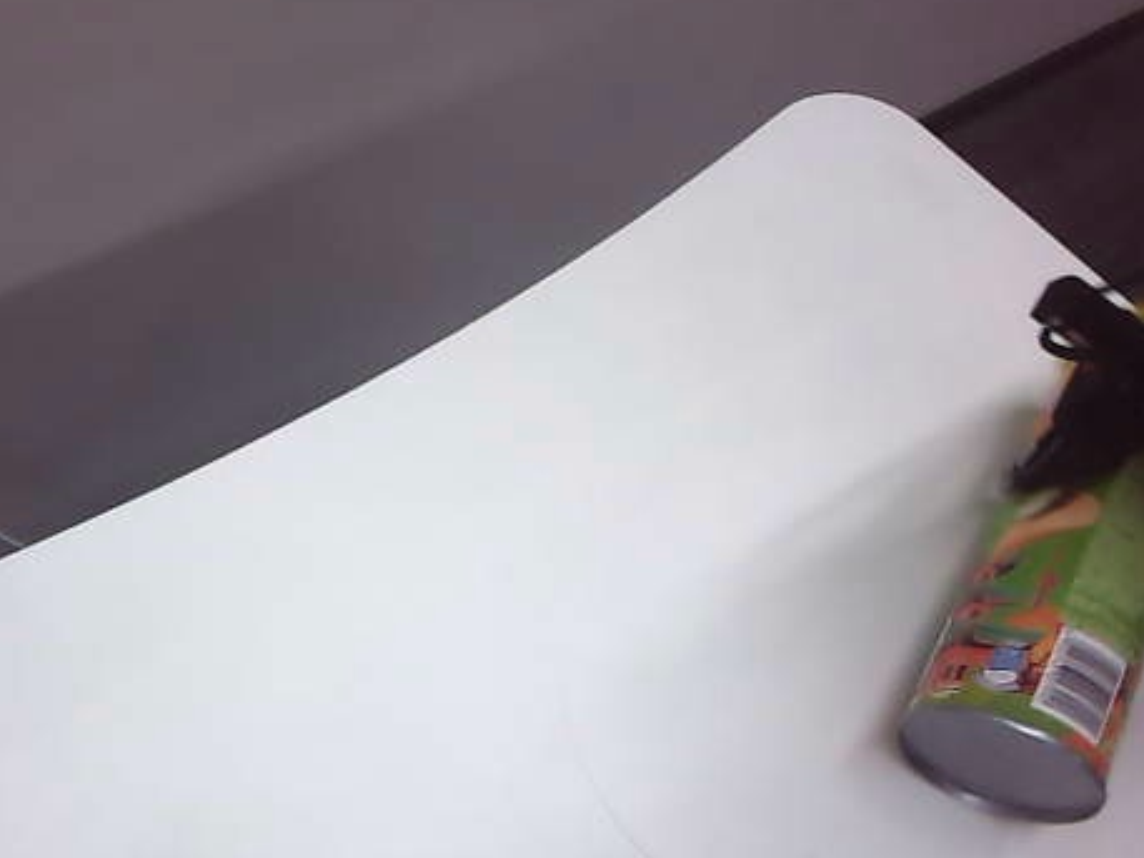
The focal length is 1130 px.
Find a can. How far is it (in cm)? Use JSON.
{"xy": [1020, 706], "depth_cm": 37.2}
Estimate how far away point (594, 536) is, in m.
0.47
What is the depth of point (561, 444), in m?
0.49
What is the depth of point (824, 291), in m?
0.55
